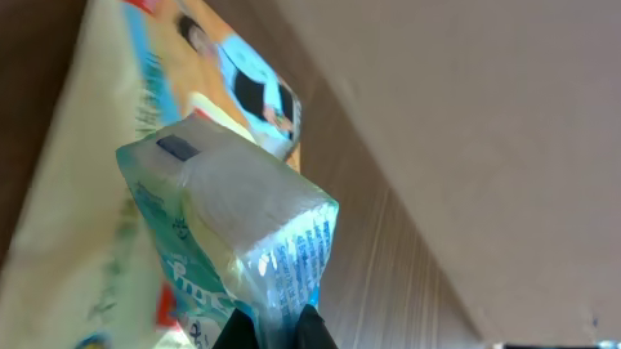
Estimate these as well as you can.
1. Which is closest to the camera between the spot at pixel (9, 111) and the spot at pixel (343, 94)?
the spot at pixel (9, 111)
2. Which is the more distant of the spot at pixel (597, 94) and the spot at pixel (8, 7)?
the spot at pixel (597, 94)
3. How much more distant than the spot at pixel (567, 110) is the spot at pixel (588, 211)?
roughly 3.0 inches
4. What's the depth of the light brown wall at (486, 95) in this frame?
roughly 12.1 inches
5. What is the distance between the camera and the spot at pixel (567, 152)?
roughly 13.1 inches
